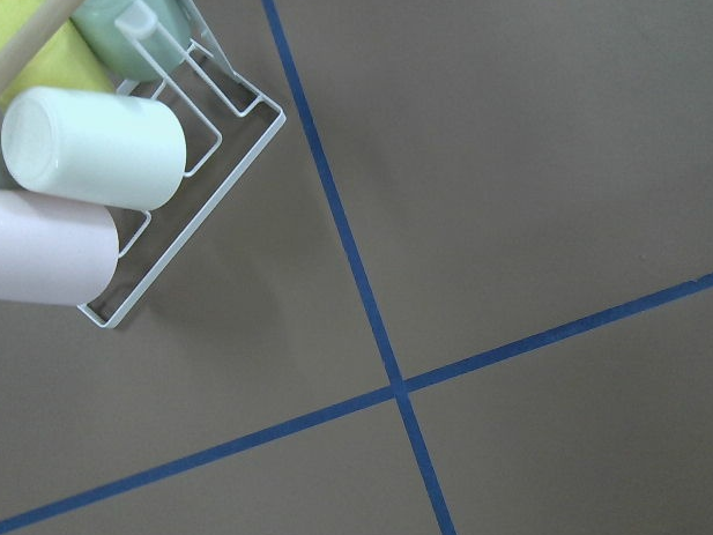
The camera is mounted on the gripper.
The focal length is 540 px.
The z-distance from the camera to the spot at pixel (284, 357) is 16 in.
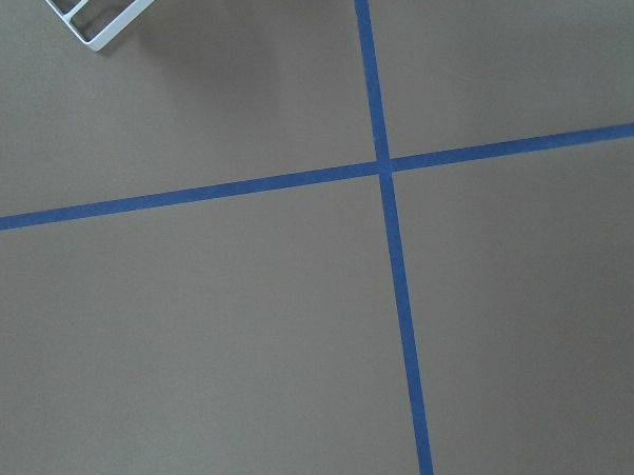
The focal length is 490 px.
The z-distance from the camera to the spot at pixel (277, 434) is 14 in.
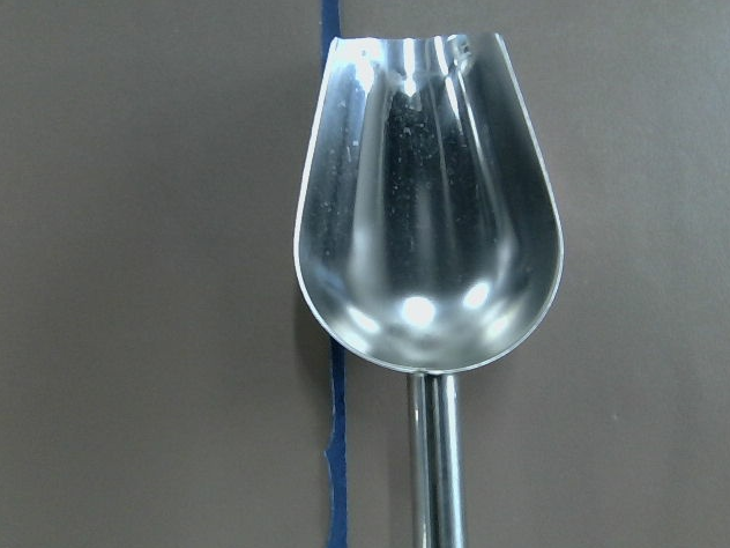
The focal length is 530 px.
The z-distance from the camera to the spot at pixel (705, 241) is 9 in.
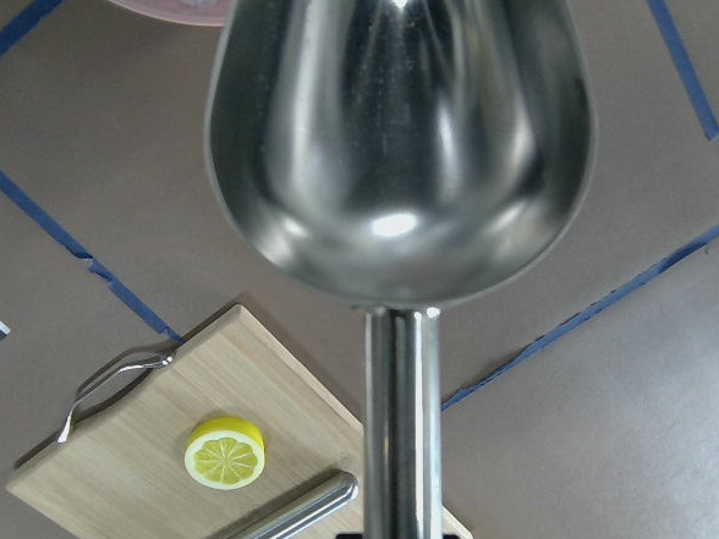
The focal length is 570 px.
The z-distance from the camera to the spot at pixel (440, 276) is 5 in.
